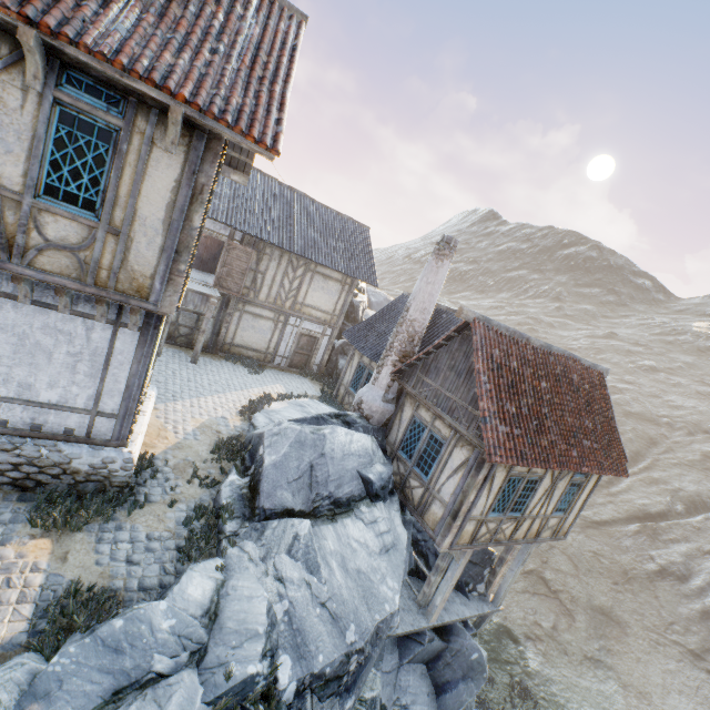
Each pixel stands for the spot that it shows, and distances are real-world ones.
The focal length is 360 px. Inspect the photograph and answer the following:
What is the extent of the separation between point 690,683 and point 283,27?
1290 inches

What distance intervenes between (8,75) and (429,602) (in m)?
15.2

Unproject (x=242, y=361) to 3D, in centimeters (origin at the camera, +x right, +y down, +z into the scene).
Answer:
(-538, 29, 1697)

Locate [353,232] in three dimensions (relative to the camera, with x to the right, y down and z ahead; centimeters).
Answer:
(-9, -695, 2014)

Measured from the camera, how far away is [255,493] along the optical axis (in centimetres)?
809

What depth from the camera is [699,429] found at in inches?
1577

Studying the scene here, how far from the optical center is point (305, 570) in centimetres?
677

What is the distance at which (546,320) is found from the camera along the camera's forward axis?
74125 mm

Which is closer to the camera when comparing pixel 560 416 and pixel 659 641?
pixel 560 416

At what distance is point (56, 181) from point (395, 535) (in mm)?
9755

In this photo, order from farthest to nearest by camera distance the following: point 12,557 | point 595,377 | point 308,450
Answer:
point 595,377 → point 308,450 → point 12,557

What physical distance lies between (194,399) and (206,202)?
808 centimetres

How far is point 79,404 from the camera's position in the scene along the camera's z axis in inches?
256

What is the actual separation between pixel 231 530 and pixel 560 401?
997cm

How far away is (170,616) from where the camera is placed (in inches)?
199

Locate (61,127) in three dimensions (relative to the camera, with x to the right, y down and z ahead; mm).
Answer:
(-3952, -3070, 4781)

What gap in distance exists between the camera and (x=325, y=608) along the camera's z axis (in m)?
6.22

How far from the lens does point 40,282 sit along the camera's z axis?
5.71 metres

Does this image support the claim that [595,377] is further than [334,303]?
No

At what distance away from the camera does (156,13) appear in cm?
517

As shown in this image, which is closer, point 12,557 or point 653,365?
point 12,557

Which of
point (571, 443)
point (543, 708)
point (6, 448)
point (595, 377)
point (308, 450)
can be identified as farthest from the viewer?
point (543, 708)

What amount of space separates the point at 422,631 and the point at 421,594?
1051 millimetres
